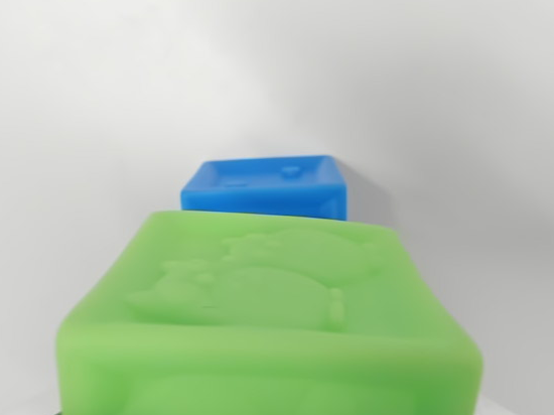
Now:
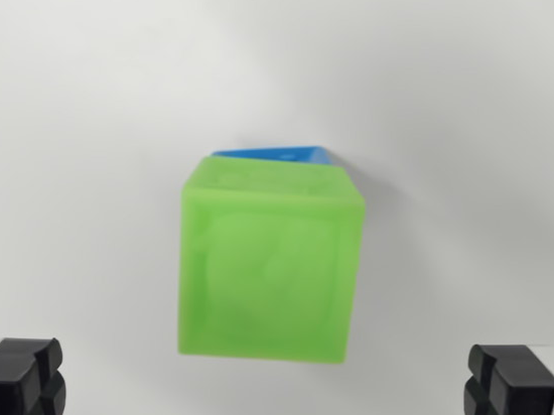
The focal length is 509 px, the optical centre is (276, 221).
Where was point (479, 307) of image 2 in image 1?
[511, 340]
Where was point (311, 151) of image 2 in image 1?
[319, 160]
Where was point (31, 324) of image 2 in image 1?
out of view
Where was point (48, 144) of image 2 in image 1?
[14, 154]
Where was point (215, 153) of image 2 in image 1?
[208, 162]
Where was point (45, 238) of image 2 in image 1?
[12, 262]
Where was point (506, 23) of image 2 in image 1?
[548, 13]
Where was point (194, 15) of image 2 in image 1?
[182, 4]
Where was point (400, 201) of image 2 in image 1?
[421, 220]
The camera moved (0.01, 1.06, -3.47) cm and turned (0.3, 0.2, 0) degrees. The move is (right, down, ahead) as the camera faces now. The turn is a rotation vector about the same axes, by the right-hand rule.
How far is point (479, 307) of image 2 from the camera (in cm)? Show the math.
Same point in image 1: (511, 340)
Lens distortion: small
With the camera's turn undone = (511, 340) rotated by (-0.3, -0.2, 0) degrees = (509, 343)
Shift in y = 343 - 307 = 36 px
Pixels from centre = 343 - 221 = 122 px
Depth = (focal length · move down - pixels from centre · move ahead) / shift = (509 · 1.06 - 122 · (-3.47)) / 36 = (539.54 - (-423.34)) / 36 = 962.88 / 36 = 26.7 cm
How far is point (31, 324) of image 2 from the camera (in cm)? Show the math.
Same point in image 1: out of view, so can't triangulate
Depth by eye ≈ 27.7 cm
